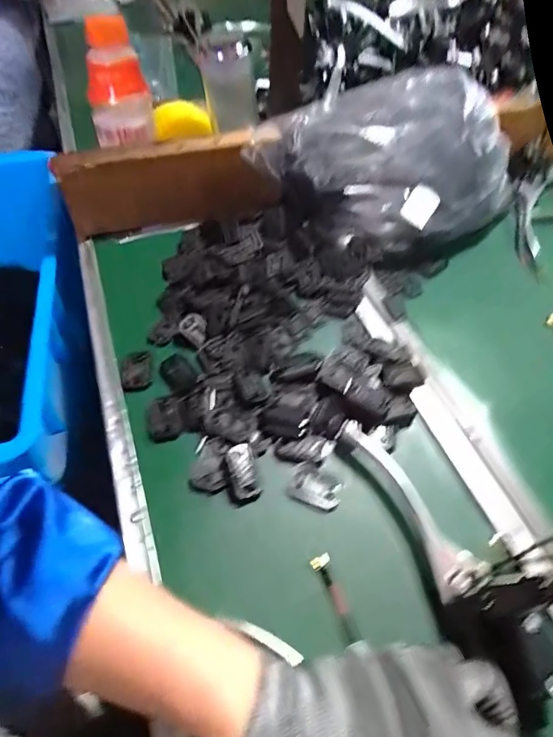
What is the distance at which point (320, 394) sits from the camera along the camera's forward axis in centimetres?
41.3

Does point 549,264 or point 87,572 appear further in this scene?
point 549,264

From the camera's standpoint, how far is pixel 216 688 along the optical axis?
0.227m

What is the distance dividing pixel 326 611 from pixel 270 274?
326mm

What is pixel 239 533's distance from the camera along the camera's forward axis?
34.1 centimetres

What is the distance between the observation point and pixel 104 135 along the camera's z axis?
0.513 meters

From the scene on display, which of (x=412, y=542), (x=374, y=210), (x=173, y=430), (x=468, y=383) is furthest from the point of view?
(x=374, y=210)

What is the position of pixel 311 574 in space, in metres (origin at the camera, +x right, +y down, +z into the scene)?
(0.025, 0.145, 0.326)

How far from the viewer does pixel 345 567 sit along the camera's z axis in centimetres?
32.7

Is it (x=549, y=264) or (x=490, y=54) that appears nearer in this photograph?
(x=549, y=264)

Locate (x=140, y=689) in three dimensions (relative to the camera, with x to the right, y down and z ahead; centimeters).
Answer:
(-6.7, 15.8, 22.8)

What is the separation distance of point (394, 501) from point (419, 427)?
85 millimetres

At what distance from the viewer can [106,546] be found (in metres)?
0.275

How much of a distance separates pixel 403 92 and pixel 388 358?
330mm

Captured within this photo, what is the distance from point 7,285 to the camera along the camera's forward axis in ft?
2.558

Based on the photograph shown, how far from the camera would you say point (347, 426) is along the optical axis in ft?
1.301

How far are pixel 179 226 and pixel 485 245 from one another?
373mm

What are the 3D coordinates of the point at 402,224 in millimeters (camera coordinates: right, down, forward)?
(138, -158, 508)

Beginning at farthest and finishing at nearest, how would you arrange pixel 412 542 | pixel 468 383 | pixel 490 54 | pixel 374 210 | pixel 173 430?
pixel 490 54 → pixel 374 210 → pixel 468 383 → pixel 173 430 → pixel 412 542

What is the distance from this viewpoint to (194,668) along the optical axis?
0.231 metres

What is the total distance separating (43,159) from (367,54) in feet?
1.841

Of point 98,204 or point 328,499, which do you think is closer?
point 328,499

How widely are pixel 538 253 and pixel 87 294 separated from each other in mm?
517
